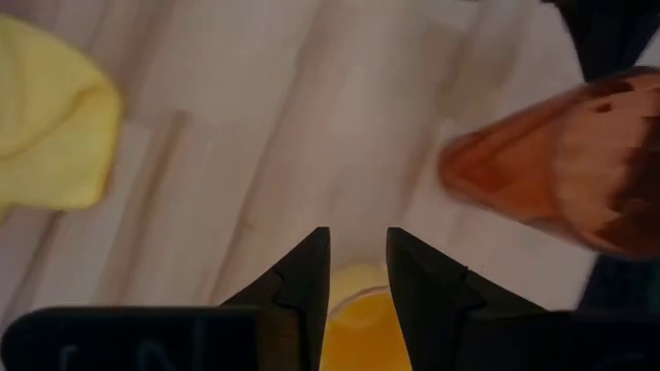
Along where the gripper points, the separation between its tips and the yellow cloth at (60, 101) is 0.168 metres.
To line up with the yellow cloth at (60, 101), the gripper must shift left.
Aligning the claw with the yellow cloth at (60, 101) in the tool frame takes 0.222 metres left and 0.032 metres up.
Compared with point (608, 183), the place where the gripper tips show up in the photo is lower.
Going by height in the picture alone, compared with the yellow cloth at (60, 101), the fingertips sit lower.
